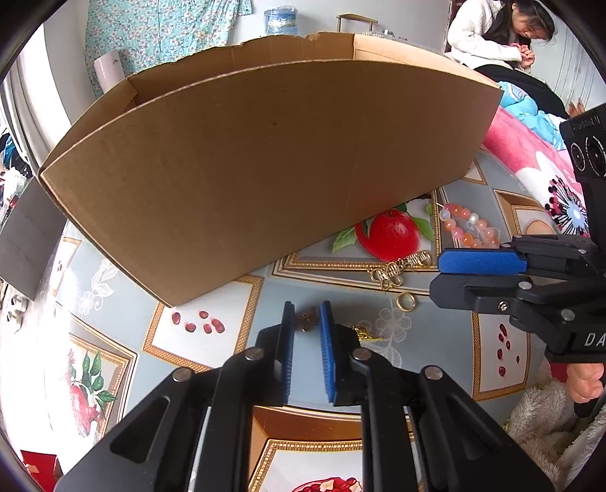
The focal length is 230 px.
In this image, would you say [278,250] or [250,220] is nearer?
[250,220]

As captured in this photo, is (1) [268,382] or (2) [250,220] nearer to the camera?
(1) [268,382]

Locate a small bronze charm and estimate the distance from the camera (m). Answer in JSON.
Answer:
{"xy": [307, 318], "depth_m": 0.127}

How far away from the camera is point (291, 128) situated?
7.3cm

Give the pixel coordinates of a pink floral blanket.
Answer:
[530, 158]

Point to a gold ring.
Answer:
(406, 301)

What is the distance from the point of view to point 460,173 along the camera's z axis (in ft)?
0.601

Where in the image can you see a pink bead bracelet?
(468,227)

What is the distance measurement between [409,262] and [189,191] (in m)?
0.134

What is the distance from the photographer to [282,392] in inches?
2.76

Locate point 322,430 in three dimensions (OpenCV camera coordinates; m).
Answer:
(0.010, 0.089, 0.093)

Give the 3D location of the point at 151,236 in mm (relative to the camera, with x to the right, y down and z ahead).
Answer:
(-61, -7, 80)

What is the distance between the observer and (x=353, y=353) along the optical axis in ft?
0.258

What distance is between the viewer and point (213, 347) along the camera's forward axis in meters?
0.118

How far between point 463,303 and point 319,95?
0.403 feet

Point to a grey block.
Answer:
(26, 242)

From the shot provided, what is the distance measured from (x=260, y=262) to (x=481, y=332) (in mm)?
153

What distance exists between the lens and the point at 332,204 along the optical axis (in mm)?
124

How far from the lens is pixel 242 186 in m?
0.085

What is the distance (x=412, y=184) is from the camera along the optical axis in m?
0.151

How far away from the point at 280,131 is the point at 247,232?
0.052m

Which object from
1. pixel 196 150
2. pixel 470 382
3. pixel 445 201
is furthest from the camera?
pixel 445 201

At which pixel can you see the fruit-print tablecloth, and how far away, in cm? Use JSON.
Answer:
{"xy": [114, 333], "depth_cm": 11.7}
